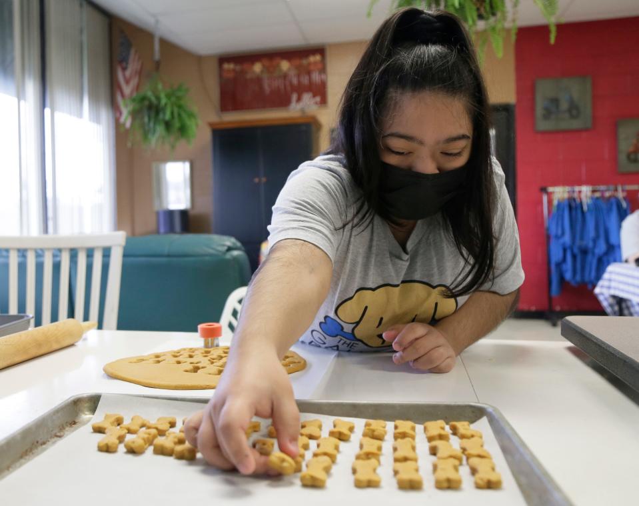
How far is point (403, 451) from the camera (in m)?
0.57
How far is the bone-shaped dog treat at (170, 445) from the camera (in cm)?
59.2
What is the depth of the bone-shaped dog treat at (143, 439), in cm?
59.9
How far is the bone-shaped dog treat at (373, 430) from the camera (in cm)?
63.0
